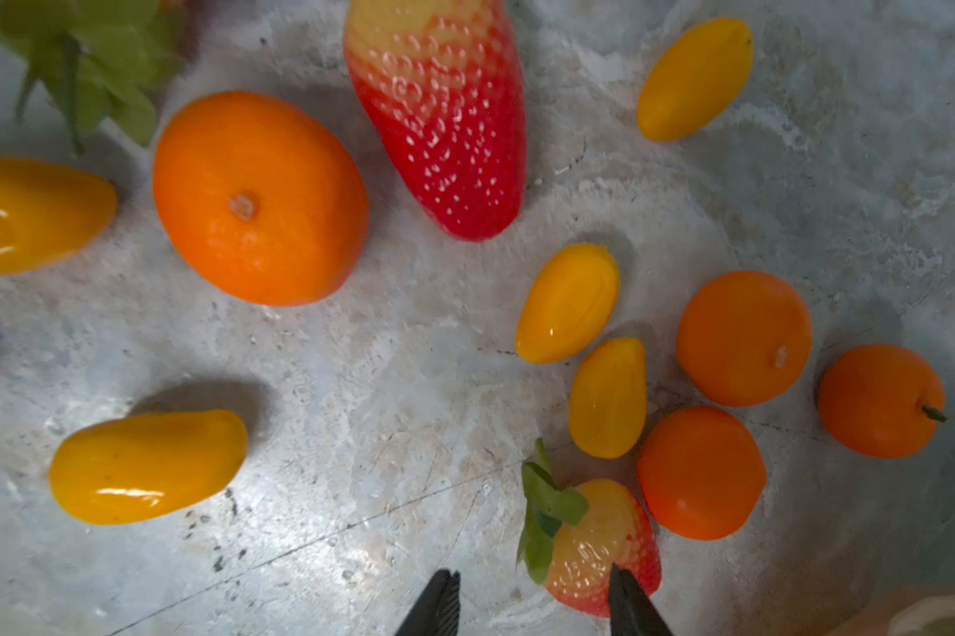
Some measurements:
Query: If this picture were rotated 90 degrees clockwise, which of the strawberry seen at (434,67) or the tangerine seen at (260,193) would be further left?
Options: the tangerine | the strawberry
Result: the tangerine
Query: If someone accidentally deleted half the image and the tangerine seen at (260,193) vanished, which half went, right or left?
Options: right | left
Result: left
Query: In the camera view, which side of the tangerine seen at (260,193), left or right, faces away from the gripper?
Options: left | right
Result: left
